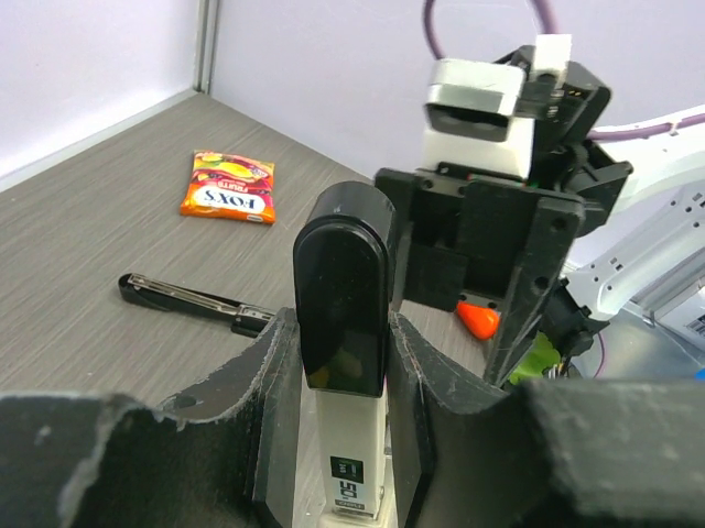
(1) Camera-to-spot at pixel (553,282) range, in inches?
Solution: 8.9 inches from the camera.
(2) Looking at this photo, what's the depth of the spot at pixel (665,75), in inches?
Solution: About 24.9 inches.
(3) Please tell me whether the spot at pixel (474,19) or the spot at pixel (447,405) is farther from the camera.
Solution: The spot at pixel (474,19) is deeper.
(4) What distance separates the spot at pixel (603,40) from the camera, in inches?
Solution: Depth: 25.0 inches.
(5) is the spot at pixel (675,470) nearer to camera compared to the spot at pixel (180,146)
Reply YES or NO.
Solution: YES
(6) I'm wondering how far the spot at pixel (675,470) is from the spot at pixel (447,405). (in inches)
Solution: Close to 1.4 inches.
